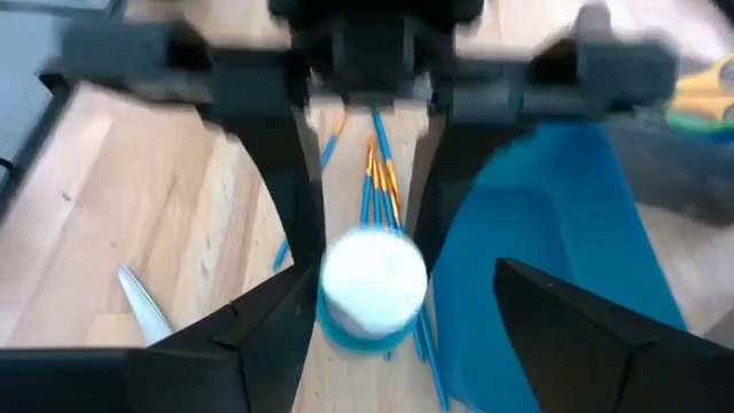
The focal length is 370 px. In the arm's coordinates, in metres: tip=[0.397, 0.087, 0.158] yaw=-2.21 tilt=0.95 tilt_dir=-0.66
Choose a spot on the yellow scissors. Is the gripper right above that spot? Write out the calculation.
Yellow scissors: pixel (702, 103)
Where the gripper would land: (404, 269)
Gap right in the picture ≈ 0.274 m
Gap up in the picture ≈ 0.200 m
Picture right, in the arm's axes = (cos(yaw), sin(yaw)) = (cos(-2.21), sin(-2.21)) = (-0.597, -0.803)
Picture up, in the arm's axes = (-sin(yaw), cos(yaw)) = (0.803, -0.597)
Move = gap right × picture right + gap up × picture up = 0.274 × (-0.597, -0.803) + 0.200 × (0.803, -0.597) = (-0.003, -0.339) m
New position = tip + move = (0.397, 0.087) + (-0.003, -0.339) = (0.394, -0.252) m
Length of the move = √((-0.003)² + (-0.339)²) = 0.339 m
Lined up (within 0.02 m)? 0.339 ≥ 0.02, so no
